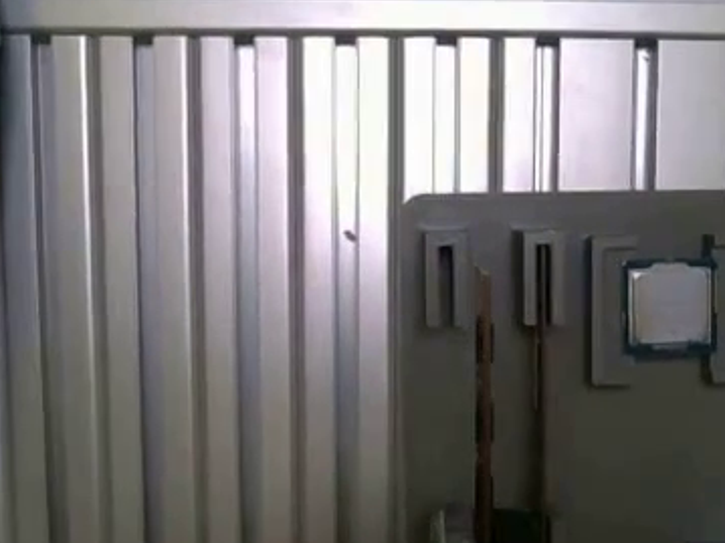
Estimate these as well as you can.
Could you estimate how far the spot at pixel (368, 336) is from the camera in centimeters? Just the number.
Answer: 32.2
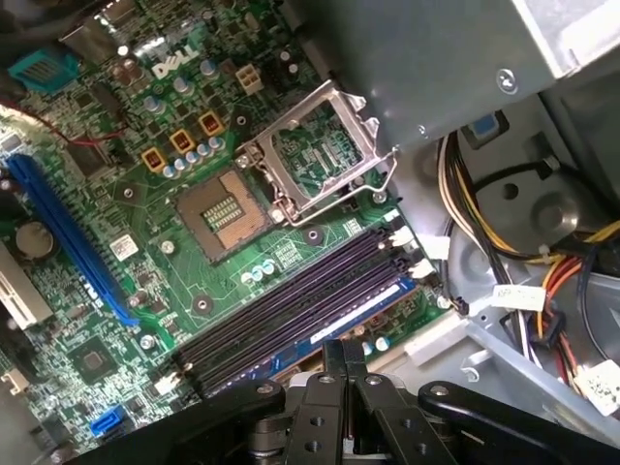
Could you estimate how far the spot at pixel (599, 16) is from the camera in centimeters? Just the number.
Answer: 7.3
